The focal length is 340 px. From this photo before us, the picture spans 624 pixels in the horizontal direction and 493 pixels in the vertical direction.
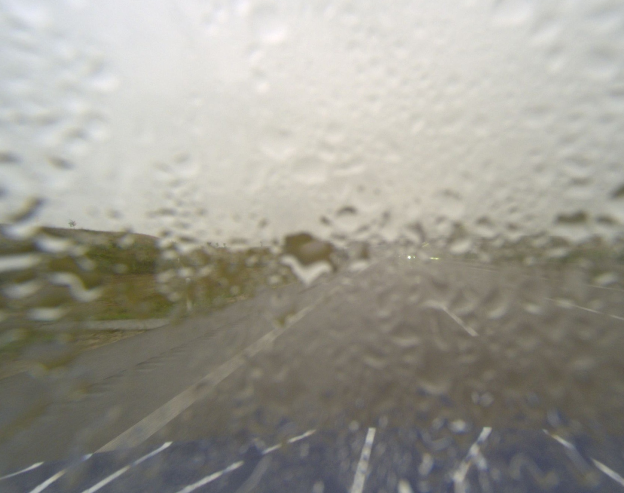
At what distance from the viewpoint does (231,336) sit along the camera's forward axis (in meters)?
7.71

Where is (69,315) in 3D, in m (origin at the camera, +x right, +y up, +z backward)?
(-7.24, -2.15, -12.03)

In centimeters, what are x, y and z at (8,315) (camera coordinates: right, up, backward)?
(-925, -219, -1258)

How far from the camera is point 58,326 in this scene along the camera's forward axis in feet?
33.9

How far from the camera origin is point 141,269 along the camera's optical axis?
107ft

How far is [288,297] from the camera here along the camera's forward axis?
13971mm

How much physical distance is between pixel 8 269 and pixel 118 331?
833 inches

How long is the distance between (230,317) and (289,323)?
2.21m

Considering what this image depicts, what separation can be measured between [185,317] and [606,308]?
470 inches

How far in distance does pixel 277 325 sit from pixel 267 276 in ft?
67.4

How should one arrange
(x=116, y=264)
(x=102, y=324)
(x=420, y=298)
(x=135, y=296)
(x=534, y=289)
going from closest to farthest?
(x=102, y=324) < (x=420, y=298) < (x=534, y=289) < (x=135, y=296) < (x=116, y=264)

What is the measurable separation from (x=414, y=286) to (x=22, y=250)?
27219mm

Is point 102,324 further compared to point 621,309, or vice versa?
point 102,324

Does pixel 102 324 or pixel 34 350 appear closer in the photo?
pixel 34 350

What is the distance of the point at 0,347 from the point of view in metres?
8.19

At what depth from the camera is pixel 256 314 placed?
10.4 m

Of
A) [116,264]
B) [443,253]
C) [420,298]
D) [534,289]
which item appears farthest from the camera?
[443,253]

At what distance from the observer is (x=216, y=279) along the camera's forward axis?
24.9m

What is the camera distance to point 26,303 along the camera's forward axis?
15.4 metres

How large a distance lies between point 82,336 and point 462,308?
938cm

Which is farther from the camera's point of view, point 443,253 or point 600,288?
point 443,253

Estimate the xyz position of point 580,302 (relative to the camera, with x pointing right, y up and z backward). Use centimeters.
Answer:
(846, -174, -927)

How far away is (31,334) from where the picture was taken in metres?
9.37
